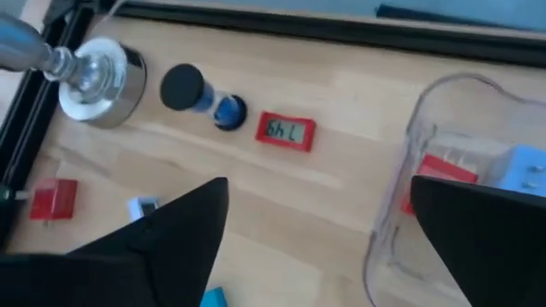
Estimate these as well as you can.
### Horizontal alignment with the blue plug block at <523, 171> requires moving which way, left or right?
I'm going with right.

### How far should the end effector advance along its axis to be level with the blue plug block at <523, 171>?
Looks like 9.7 centimetres.

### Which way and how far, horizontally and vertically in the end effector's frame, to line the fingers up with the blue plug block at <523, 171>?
You'd move 15.4 centimetres to the right and 4.1 centimetres down.

